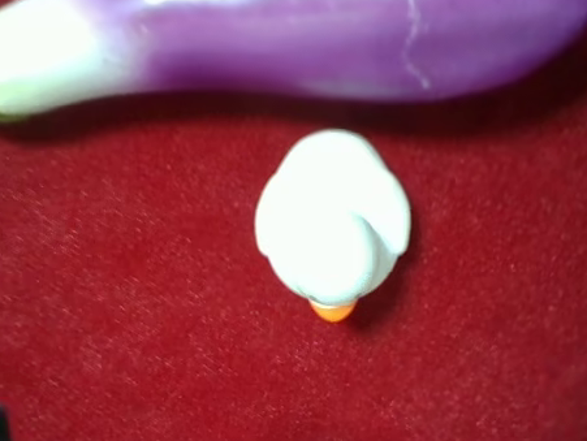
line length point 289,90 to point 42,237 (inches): 4
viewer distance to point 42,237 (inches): 10
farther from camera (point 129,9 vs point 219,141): point 219,141
